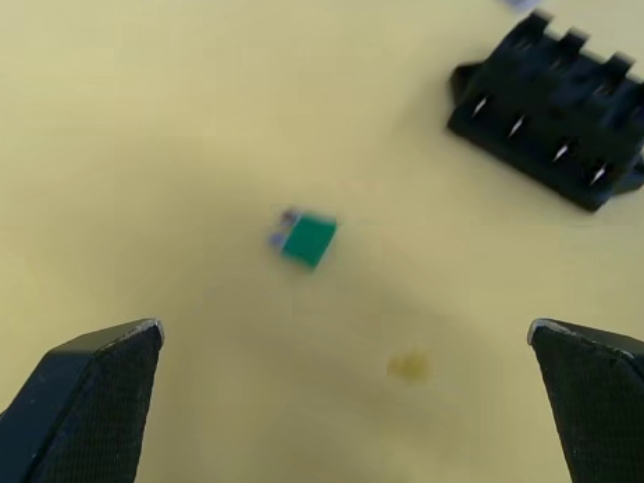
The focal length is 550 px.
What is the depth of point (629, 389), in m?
0.073
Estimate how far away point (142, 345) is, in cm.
9.2
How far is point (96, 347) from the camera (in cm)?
7.7
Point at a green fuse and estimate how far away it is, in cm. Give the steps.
Position in the image: (306, 237)
Opposite edges: (279, 223), (328, 247)
Span in pixels = √((328 − 279)² + (247 − 223)²) = 55 px
Actual span ≈ 1.7 cm
Depth = focal length × actual span ÷ span in pixels = 550 × 1.7 ÷ 55 = 17.0 cm
